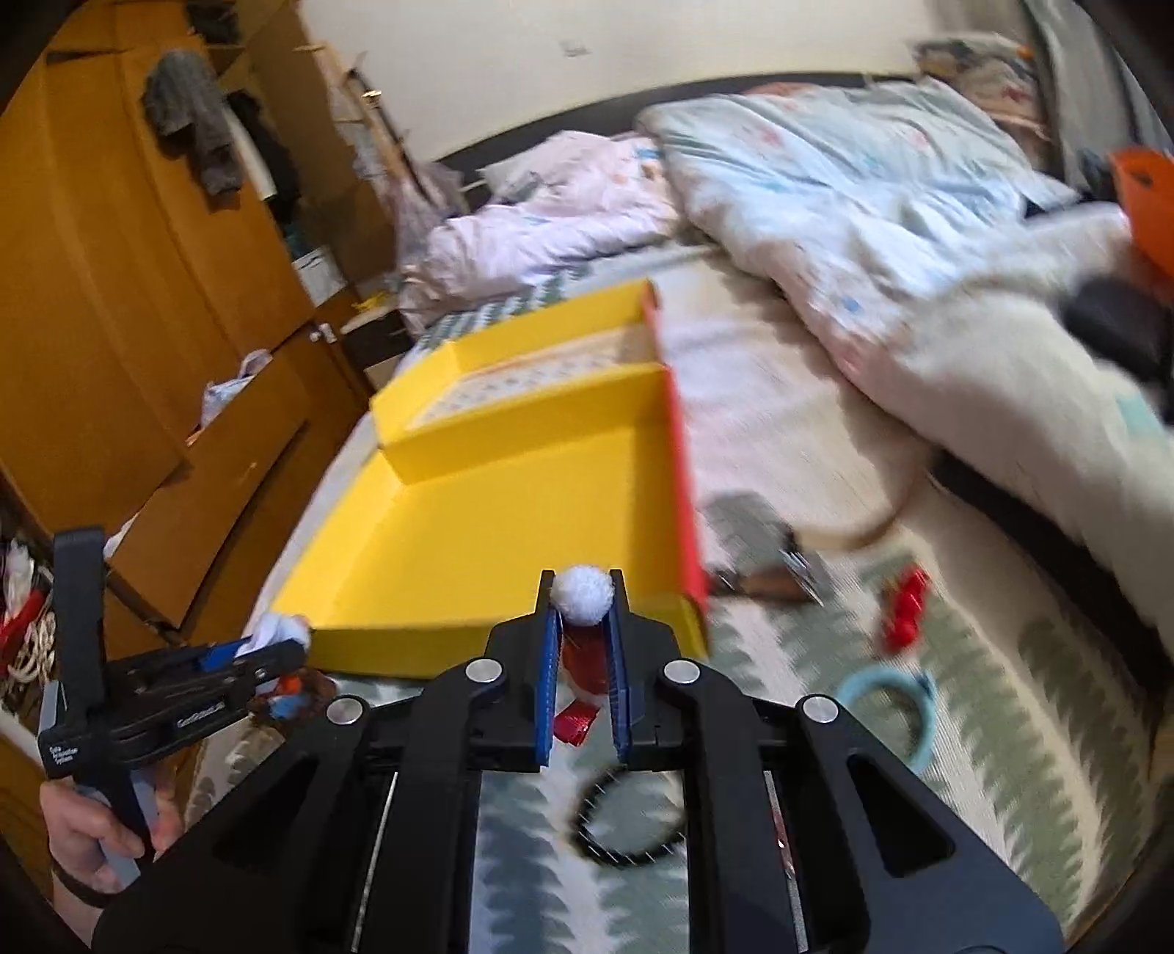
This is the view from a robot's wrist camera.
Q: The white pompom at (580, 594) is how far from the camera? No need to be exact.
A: roughly 10 centimeters
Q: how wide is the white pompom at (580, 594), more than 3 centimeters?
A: no
